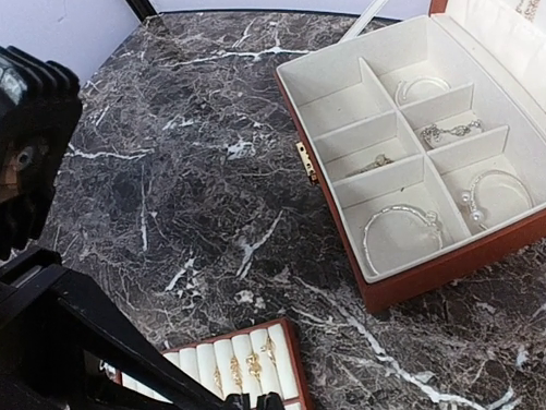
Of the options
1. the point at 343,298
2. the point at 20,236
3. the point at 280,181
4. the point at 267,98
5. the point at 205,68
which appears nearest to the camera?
the point at 20,236

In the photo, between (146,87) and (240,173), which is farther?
(146,87)

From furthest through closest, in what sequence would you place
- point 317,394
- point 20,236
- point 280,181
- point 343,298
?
1. point 280,181
2. point 343,298
3. point 317,394
4. point 20,236

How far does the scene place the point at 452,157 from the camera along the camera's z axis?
279 mm

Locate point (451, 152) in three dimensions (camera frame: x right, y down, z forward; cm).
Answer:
(14.3, -4.3, 27.4)

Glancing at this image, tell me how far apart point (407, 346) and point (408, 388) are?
3.1 cm

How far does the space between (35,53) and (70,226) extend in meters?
0.363

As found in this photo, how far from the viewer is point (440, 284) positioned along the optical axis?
25.3cm

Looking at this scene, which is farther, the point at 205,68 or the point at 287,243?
the point at 205,68

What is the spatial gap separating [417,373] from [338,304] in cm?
8.1

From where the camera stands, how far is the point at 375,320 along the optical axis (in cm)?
26.1

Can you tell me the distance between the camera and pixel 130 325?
120mm

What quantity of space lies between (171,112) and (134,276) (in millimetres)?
218

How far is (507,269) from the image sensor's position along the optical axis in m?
0.245

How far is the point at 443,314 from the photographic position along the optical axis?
0.247m

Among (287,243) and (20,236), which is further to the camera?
(287,243)

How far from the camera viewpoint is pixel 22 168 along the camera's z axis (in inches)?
3.12

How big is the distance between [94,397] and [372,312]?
0.657 feet

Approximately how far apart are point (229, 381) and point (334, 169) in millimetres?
197

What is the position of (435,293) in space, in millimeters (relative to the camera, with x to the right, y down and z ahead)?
(122, 65, 257)

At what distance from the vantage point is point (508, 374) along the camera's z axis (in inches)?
8.22

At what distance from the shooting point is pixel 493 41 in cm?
26.6

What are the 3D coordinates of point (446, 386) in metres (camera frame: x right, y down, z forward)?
(0.123, 0.124, 0.221)
